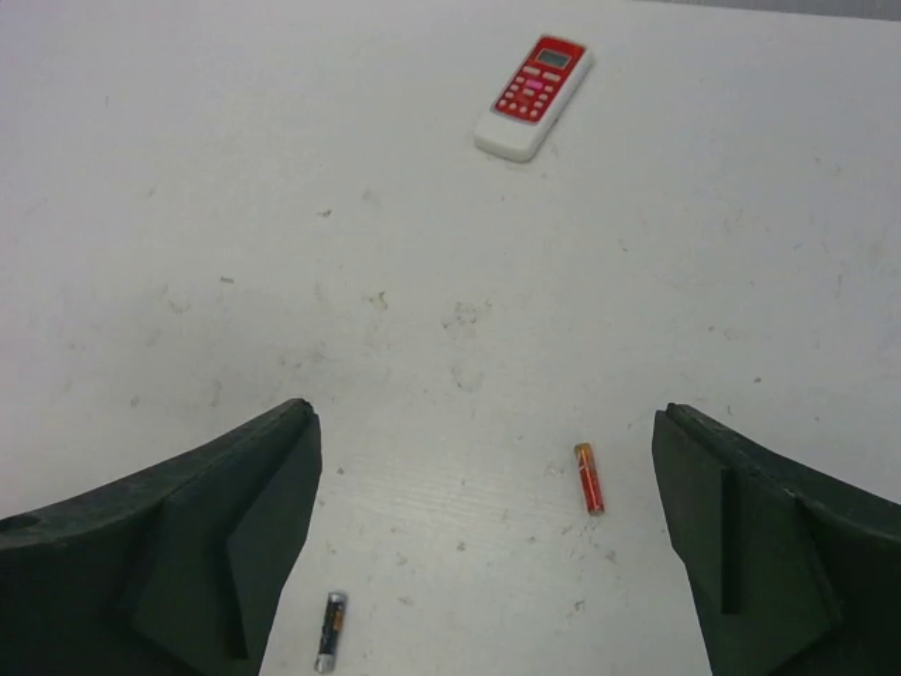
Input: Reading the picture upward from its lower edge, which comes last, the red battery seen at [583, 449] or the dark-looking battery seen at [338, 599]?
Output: The red battery.
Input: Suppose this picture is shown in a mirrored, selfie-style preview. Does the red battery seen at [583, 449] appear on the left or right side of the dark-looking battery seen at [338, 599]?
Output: Left.
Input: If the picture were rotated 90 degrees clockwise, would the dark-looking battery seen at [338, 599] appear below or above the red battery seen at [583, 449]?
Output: Above.
